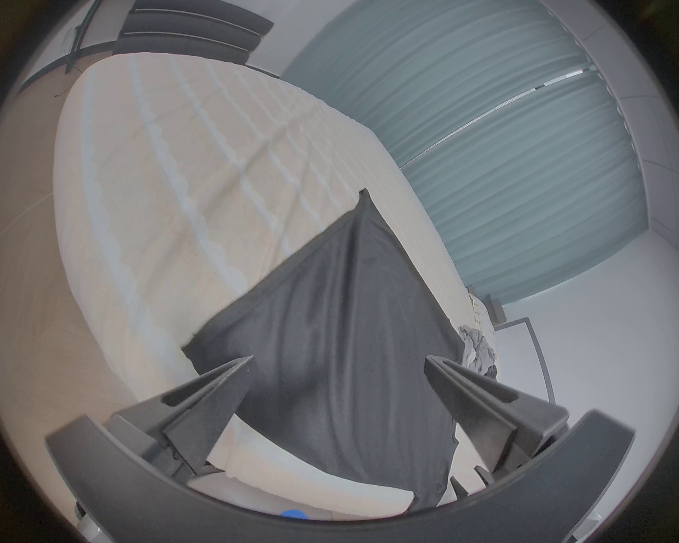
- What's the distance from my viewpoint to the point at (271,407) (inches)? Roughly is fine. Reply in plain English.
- From the viewpoint of this photo, the point at (271,407) is 5 in away.
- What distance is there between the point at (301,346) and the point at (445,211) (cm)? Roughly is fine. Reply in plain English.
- Taking depth into account, the point at (301,346) and the point at (445,211) are 168 cm apart.
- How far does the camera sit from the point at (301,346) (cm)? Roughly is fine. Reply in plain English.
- In camera coordinates, the point at (301,346) has a depth of 16 cm.
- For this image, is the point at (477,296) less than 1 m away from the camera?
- No.
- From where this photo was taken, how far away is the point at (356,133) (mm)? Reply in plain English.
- Looking through the camera, the point at (356,133) is about 691 mm away.
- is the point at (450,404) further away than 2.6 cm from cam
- Yes.
